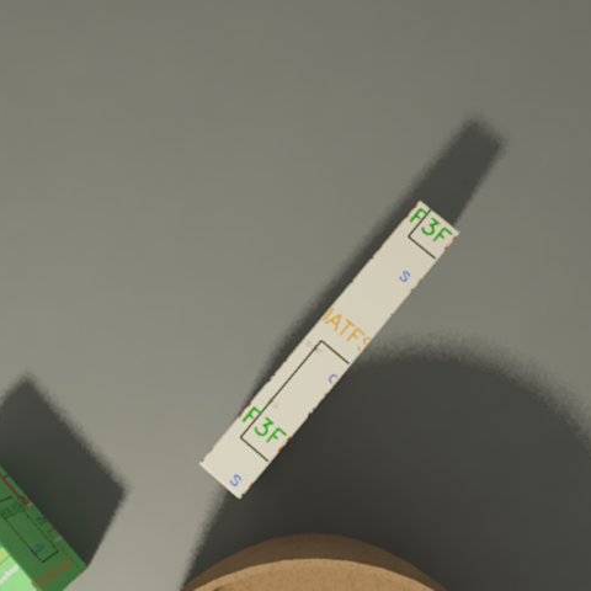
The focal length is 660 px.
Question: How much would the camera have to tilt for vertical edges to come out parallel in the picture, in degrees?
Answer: roughly 83°

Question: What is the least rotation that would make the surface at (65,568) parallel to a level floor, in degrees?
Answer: roughly 90°

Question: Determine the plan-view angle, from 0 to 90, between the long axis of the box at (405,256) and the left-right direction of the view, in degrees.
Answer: roughly 50°

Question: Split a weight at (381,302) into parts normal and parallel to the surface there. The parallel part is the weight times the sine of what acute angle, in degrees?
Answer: roughly 0°

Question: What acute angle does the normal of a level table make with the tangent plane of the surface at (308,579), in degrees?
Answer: roughly 90°

